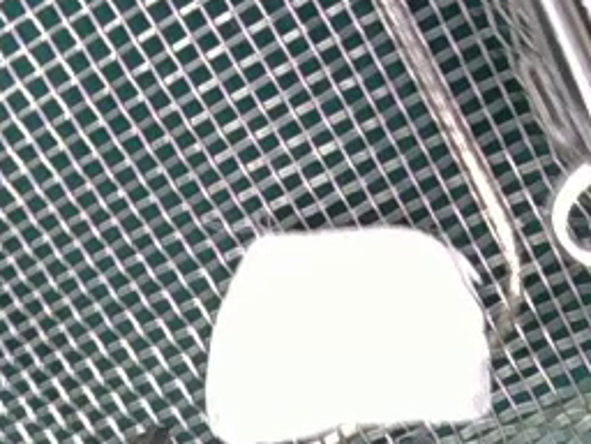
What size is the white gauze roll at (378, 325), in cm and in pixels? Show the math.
Real size: about 6.2 cm
Edge pixels: (211, 347), (483, 312)
Size in the image = sqrt((483 - 211)^2 + (347 - 312)^2) = 274 px
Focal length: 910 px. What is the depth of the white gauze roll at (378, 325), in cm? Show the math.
Distance = focal length * real size / size in the image = 910 * 6.2 / 274 = 20.6 cm
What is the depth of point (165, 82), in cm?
18.7
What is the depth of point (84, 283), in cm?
20.5
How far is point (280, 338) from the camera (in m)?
0.20
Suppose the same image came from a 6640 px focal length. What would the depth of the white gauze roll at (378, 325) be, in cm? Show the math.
Distance = focal length * real size / size in the image = 6640 * 6.2 / 274 = 150.2 cm
